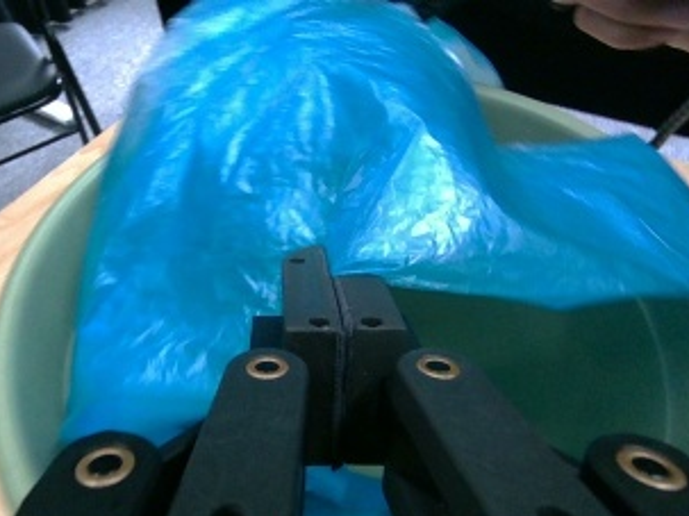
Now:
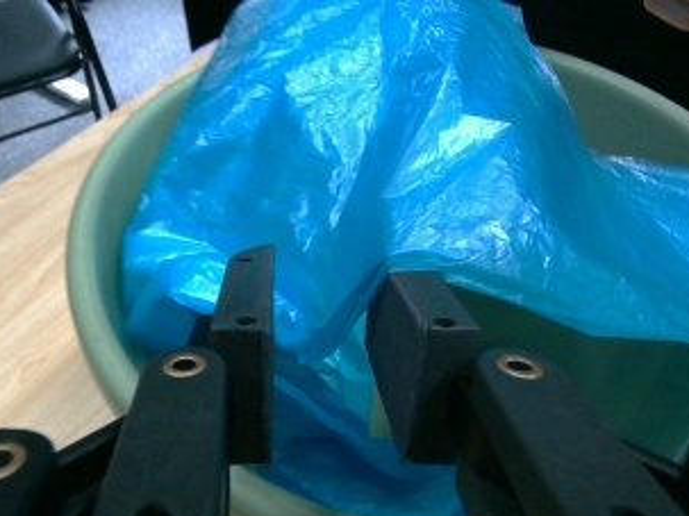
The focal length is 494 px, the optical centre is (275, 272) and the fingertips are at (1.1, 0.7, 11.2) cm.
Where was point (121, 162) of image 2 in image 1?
[58, 234]
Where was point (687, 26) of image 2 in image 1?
[619, 44]
